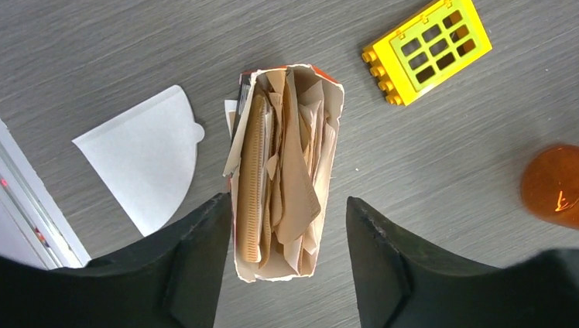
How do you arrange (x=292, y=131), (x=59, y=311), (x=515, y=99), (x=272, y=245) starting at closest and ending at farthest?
1. (x=59, y=311)
2. (x=292, y=131)
3. (x=272, y=245)
4. (x=515, y=99)

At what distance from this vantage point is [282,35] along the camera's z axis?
12.41 inches

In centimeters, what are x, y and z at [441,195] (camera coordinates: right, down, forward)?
(16.9, 3.5, 36.8)

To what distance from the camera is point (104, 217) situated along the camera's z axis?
341mm

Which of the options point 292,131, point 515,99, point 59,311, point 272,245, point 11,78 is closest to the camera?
point 59,311

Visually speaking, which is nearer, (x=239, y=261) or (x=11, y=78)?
(x=239, y=261)

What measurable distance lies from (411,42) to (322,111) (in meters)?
0.146

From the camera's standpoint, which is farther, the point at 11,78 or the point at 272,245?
the point at 11,78

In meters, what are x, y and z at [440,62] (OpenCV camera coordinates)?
(0.138, -0.093, 0.303)

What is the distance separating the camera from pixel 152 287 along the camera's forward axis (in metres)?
0.066

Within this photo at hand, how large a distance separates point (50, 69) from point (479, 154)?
43.7cm

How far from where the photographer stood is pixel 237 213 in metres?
0.219

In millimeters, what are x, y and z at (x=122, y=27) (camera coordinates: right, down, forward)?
(-151, -124, 301)

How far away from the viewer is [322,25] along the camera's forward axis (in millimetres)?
316

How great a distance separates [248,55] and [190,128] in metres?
0.089

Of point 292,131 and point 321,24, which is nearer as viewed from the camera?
point 292,131

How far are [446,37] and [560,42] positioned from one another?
0.148 meters

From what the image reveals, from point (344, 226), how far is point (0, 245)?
0.346 metres

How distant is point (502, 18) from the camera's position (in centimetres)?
32.9

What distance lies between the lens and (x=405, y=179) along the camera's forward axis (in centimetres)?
36.0

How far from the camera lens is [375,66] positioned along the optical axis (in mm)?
314

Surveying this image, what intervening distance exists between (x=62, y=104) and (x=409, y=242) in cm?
34.0

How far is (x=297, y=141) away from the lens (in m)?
0.199
